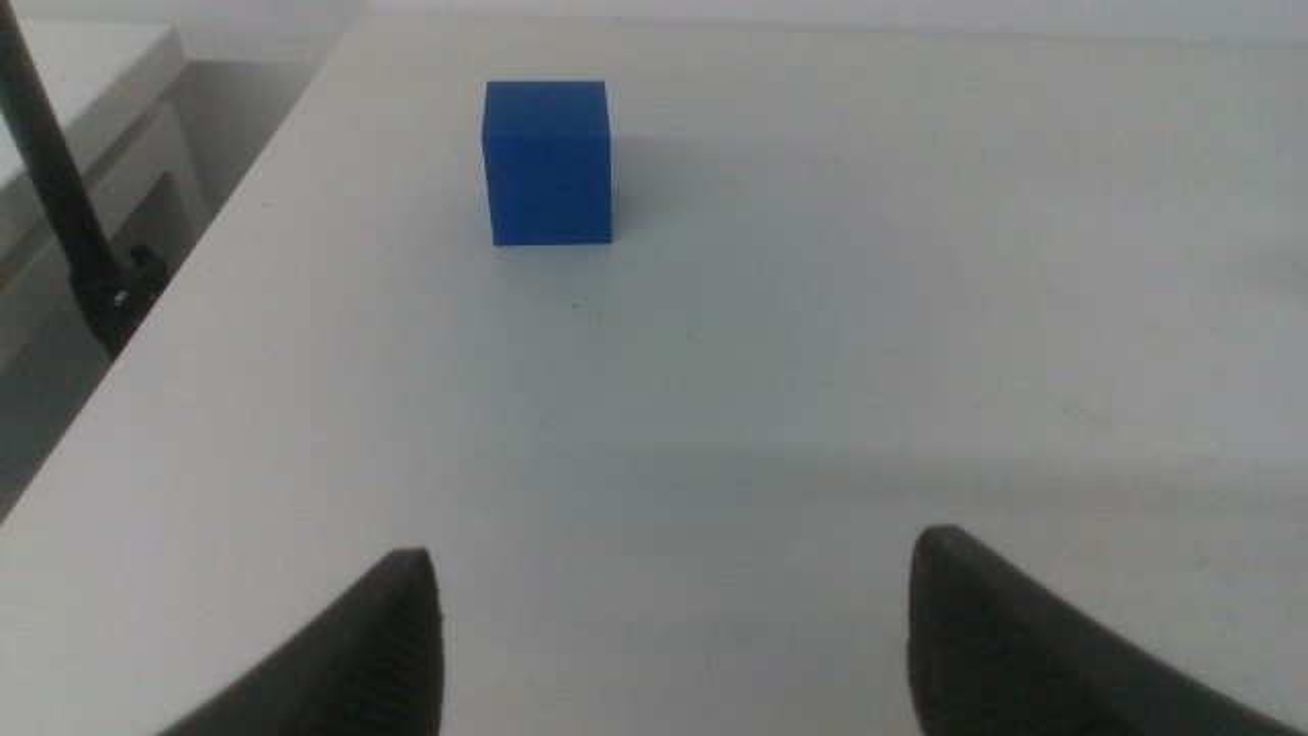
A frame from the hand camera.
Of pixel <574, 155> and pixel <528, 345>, pixel <528, 345> is lower.
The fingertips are 0.116 m off the table.
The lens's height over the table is 0.215 m.
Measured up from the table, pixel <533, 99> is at 0.050 m.
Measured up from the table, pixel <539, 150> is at 0.043 m.
